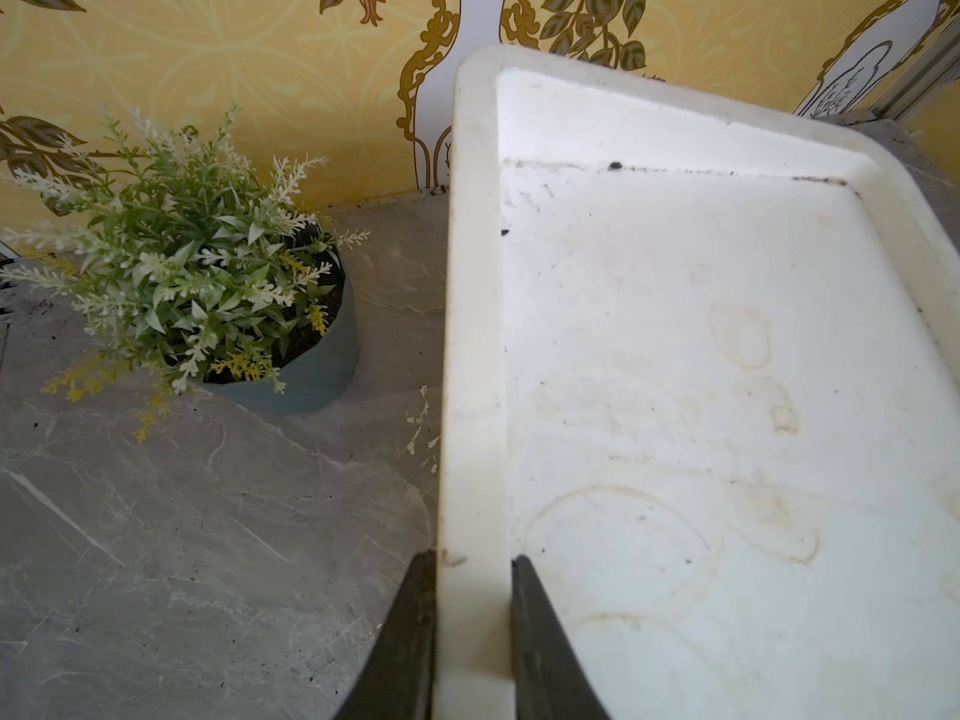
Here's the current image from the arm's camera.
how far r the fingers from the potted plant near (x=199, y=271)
about 201 mm
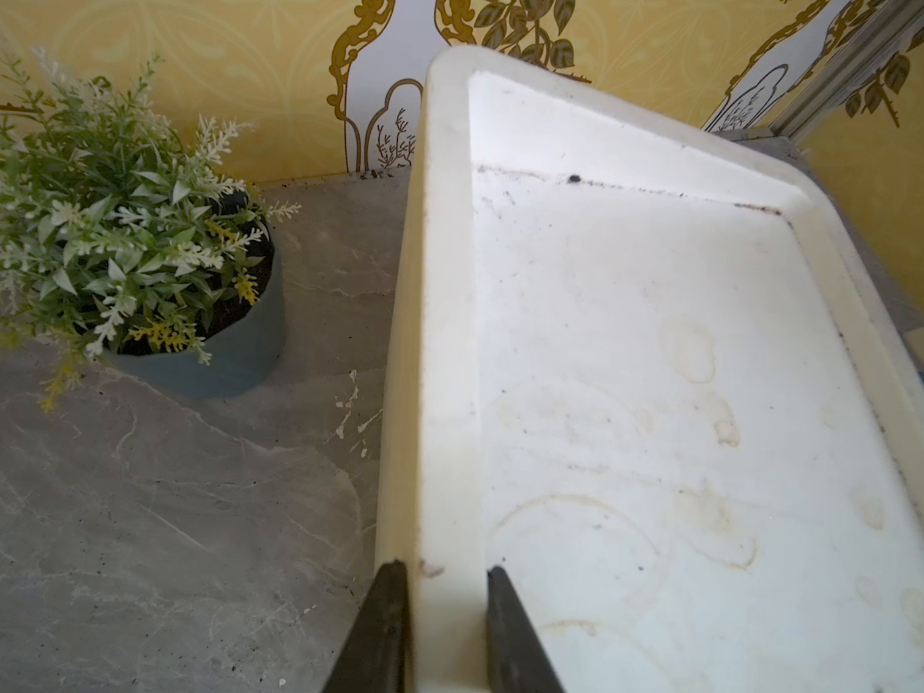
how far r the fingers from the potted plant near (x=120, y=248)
about 207 mm
